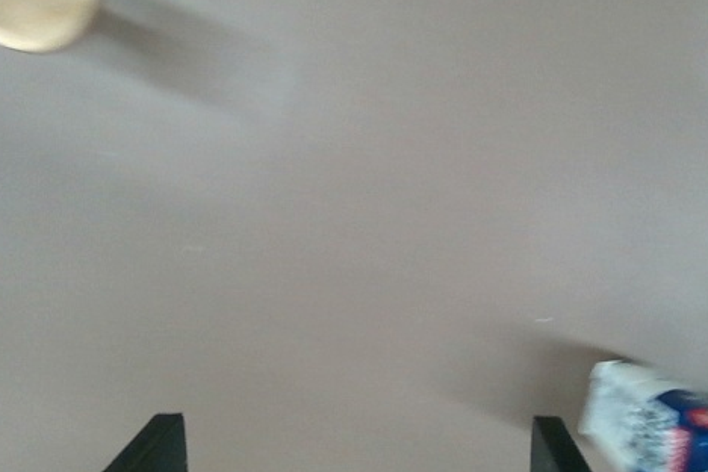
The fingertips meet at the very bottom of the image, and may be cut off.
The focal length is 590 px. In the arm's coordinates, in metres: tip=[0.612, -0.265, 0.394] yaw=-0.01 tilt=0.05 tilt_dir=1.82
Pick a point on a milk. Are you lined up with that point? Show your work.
Milk: at (686, 440)
Where the gripper would land: (390, 277)
Gap right in the image ≈ 0.203 m
Gap up in the image ≈ -0.097 m
Image right, in the arm's axes = (cos(yaw), sin(yaw)) = (cos(-0.01), sin(-0.01)) = (1.000, -0.010)
Image up, in the arm's axes = (-sin(yaw), cos(yaw)) = (0.010, 1.000)
Move = gap right · image right + gap up · image up = 0.203 · (1.000, -0.010) + (-0.097) · (0.010, 1.000) = (0.202, -0.099) m
New position = tip + move = (0.612, -0.265) + (0.202, -0.099) = (0.814, -0.364) m
Distance to move = √(0.202² + (-0.099)²) = 0.225 m
Lined up (within 0.02 m)? 0.225 ≥ 0.02, so no
